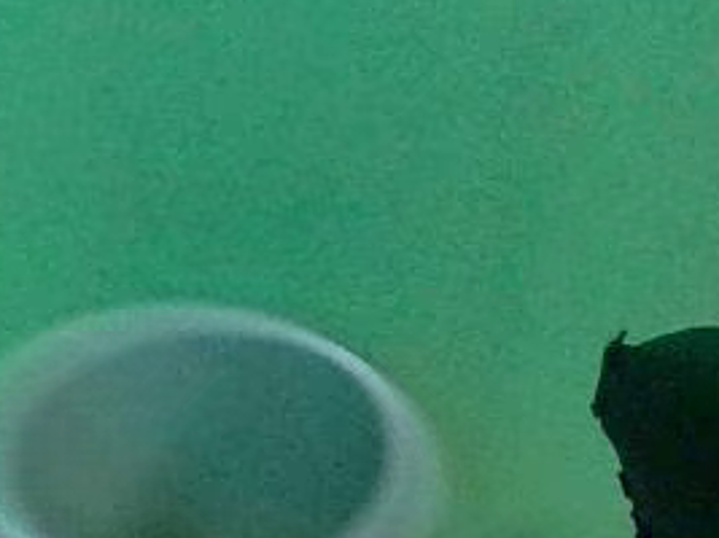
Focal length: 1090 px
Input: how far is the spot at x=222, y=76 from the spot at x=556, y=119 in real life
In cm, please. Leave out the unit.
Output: 6.6
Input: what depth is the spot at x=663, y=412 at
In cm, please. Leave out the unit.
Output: 9.3
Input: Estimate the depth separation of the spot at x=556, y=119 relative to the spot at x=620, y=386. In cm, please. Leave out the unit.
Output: 12.1
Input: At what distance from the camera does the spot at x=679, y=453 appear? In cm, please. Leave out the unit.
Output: 9.1
